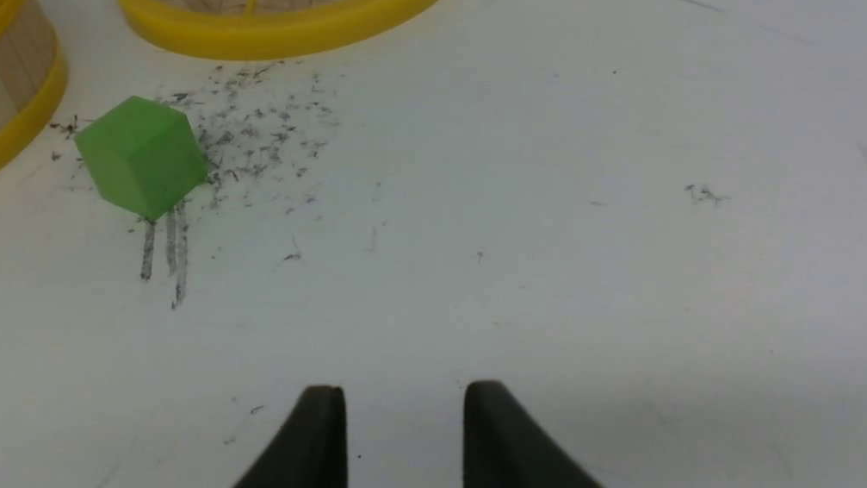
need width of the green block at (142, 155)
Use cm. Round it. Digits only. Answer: 5
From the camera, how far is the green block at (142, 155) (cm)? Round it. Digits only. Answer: 32
